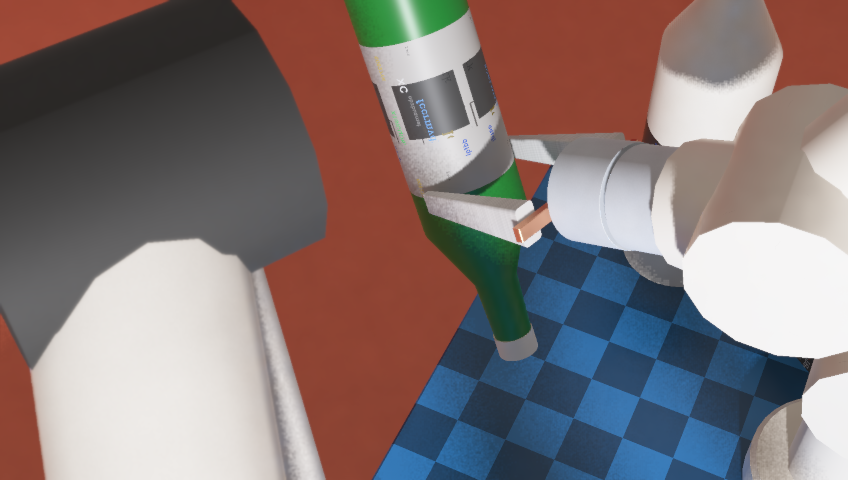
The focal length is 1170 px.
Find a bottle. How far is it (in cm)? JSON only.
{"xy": [449, 140], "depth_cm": 76.2}
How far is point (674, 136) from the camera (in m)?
0.89
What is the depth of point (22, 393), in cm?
192.2
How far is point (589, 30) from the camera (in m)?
2.50
